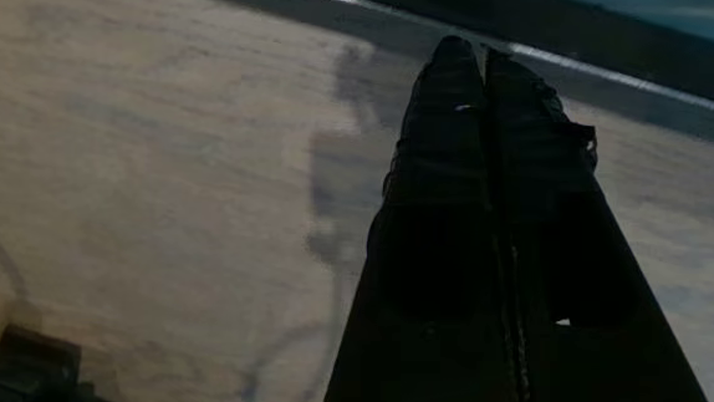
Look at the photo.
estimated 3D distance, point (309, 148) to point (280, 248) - 7 cm
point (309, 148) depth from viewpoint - 52 cm
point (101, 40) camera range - 51 cm
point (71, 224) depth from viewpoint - 55 cm
